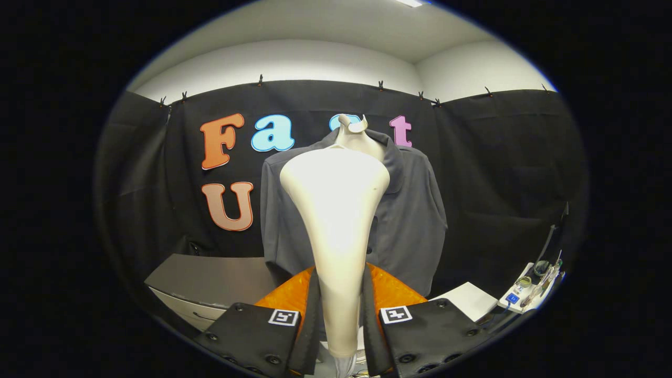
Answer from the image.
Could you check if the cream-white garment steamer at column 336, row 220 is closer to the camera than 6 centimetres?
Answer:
No.
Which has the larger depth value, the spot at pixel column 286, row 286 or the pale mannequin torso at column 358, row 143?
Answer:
the pale mannequin torso at column 358, row 143
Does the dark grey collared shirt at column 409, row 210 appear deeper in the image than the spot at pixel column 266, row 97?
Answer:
No.
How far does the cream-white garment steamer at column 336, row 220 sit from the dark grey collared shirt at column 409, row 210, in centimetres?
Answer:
Best guess: 32.2 centimetres.
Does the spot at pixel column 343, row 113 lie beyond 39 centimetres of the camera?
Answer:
Yes.
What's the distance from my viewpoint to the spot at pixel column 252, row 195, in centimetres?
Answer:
Around 89.8 centimetres.
